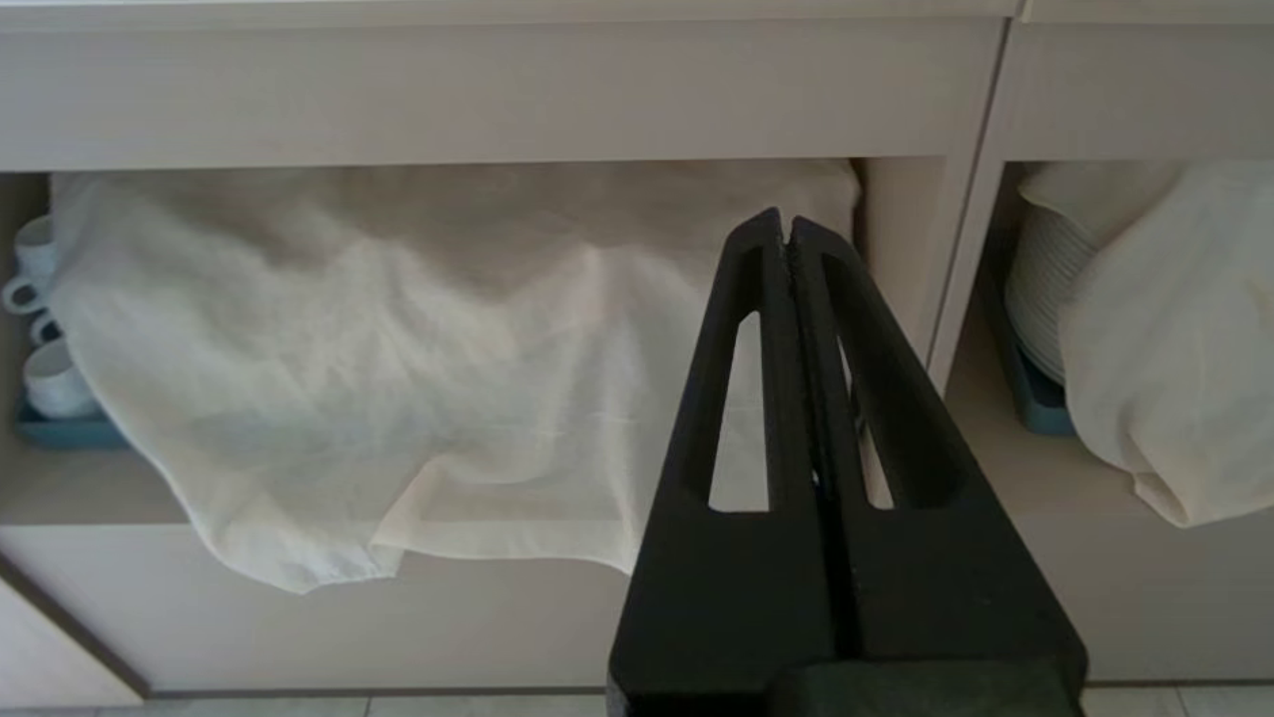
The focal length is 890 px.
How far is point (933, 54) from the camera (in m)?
0.460
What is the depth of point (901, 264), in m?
0.640
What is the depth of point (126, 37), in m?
0.443
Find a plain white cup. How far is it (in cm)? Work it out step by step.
Pixel: (61, 397)
Edge pixels: (35, 349), (71, 418)
Size in the image = √((71 - 35)² + (418 - 349)²) = 78 px
Real size ≈ 7.1 cm
Depth = focal length × real size / size in the image = 890 × 7.1 / 78 = 81.0 cm
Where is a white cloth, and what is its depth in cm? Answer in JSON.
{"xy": [380, 343], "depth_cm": 74.2}
